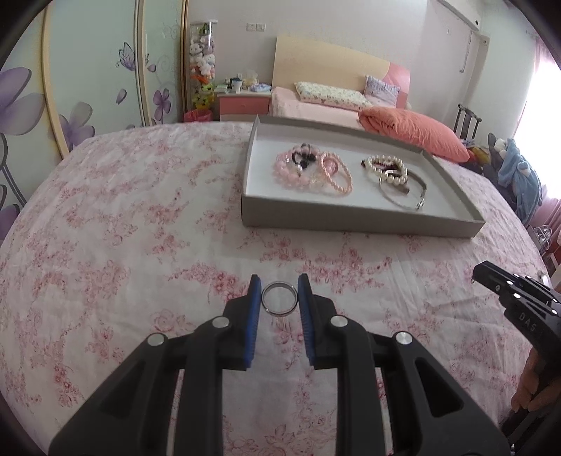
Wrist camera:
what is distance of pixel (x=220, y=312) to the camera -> It's about 13.6 cm away.
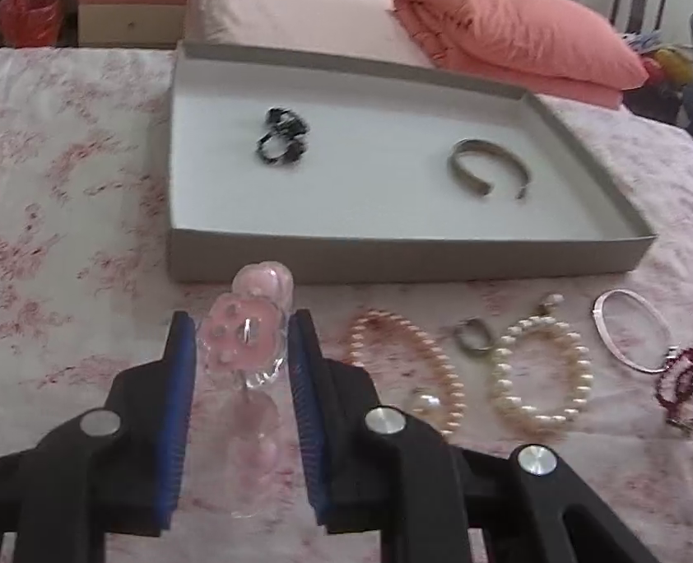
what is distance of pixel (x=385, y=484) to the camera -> It's about 7.3 cm away.
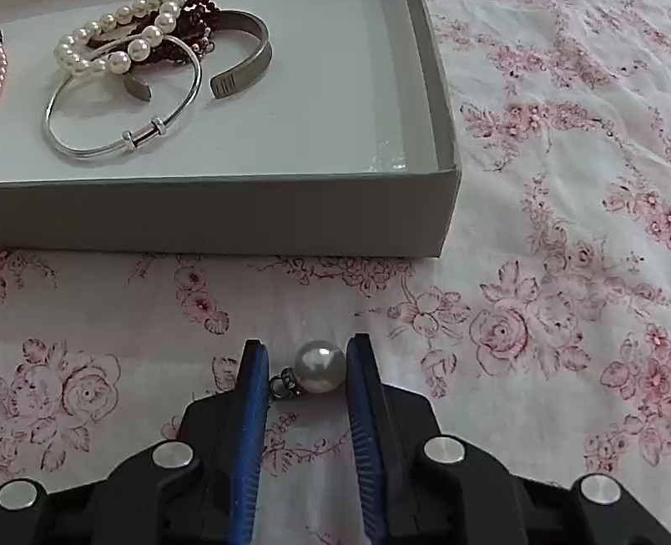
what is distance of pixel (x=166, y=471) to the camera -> It's about 7.1 cm away.
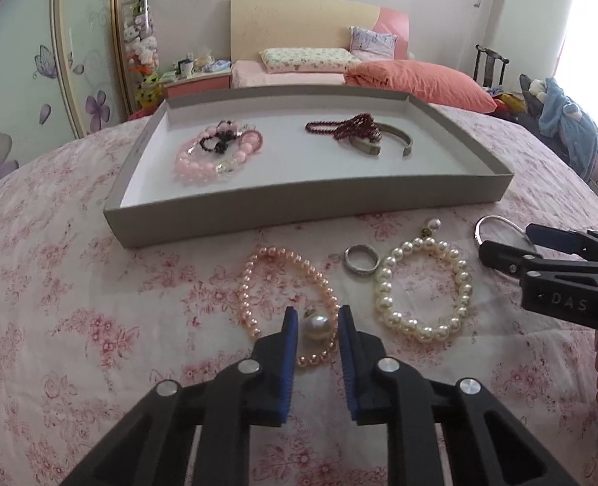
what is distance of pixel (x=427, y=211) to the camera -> It's about 19.0 cm away.
